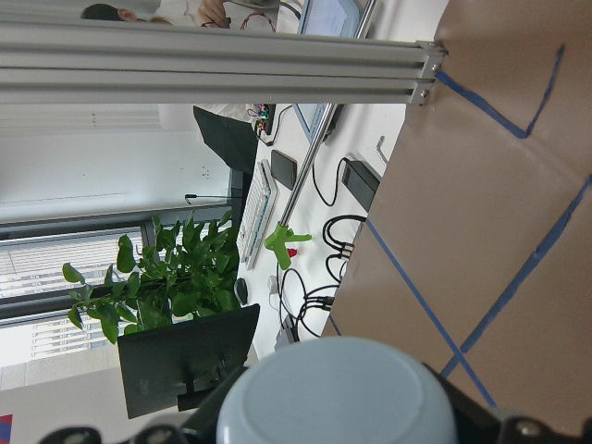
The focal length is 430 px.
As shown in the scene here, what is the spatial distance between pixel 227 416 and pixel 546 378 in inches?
15.66

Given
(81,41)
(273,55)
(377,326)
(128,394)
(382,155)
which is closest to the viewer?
(81,41)

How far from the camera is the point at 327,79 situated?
434mm

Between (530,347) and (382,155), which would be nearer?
(530,347)

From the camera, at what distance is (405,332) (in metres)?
0.601

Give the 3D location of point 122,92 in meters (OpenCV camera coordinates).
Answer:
(-0.150, -0.111, 0.369)

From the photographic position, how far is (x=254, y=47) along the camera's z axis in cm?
38.8

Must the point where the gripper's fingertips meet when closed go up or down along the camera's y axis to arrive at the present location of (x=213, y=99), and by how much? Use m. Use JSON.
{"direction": "up", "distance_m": 0.173}

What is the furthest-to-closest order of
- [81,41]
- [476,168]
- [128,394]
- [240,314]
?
[128,394]
[240,314]
[476,168]
[81,41]

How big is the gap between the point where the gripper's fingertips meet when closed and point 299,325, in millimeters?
976

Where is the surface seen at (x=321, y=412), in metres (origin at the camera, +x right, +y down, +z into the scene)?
(0.006, 0.048, 0.108)

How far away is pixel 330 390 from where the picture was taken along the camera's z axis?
114mm

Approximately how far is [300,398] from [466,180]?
0.409m

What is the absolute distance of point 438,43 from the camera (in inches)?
18.62

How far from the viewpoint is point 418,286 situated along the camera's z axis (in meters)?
0.564

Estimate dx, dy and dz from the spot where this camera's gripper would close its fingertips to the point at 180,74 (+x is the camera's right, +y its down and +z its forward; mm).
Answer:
(-114, -187, 216)

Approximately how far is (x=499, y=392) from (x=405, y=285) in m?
0.176

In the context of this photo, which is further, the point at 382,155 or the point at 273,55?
the point at 382,155

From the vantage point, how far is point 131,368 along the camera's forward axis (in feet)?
3.224

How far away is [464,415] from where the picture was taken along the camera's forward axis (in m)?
0.118

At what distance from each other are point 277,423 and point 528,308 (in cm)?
38.3

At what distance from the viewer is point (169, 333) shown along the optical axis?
3.052 ft

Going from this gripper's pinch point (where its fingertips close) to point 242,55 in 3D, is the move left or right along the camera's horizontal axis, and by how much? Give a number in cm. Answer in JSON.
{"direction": "left", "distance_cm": 6.2}

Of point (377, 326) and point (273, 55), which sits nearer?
point (273, 55)

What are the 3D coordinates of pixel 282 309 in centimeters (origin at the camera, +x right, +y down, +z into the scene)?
(-4.5, 25.5, 125.3)

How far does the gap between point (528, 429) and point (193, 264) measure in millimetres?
2955

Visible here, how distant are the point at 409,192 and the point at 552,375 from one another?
0.258 m
